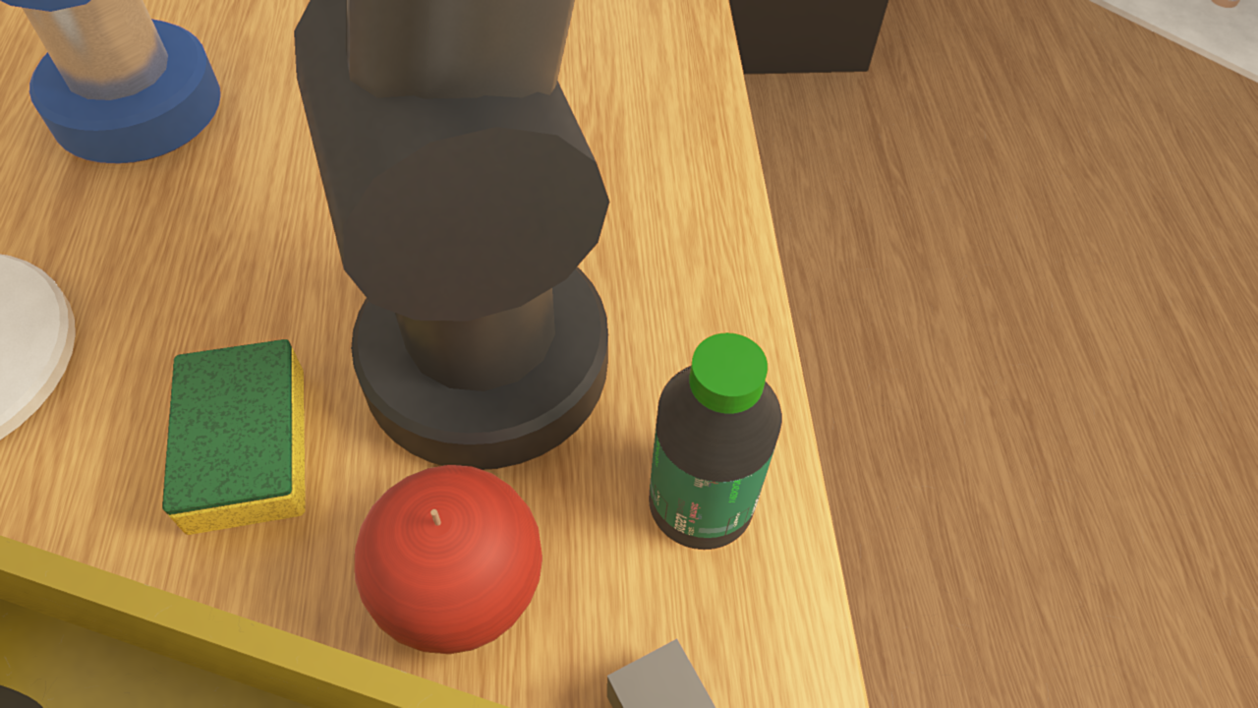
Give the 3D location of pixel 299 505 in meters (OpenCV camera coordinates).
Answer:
(-0.159, 0.073, 0.452)

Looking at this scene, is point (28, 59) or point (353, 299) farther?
point (28, 59)

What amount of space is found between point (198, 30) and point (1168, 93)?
155.0cm

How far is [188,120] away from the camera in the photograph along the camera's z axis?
1.932 ft

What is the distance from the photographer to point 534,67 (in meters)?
0.32

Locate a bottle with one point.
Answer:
(714,443)

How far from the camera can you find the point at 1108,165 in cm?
149.5

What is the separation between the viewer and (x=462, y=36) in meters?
0.30

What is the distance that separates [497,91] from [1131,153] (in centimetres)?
148.5

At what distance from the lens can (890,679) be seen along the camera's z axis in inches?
40.80

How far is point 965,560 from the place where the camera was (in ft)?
3.67

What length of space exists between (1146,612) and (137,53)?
1.14m

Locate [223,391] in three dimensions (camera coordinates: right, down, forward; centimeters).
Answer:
(-20.0, 1.9, 46.4)

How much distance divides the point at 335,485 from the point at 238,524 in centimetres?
4.8

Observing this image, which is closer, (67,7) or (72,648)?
(72,648)

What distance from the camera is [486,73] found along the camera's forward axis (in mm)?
310

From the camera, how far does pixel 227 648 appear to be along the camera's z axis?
1.155 feet

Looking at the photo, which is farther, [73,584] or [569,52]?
[569,52]
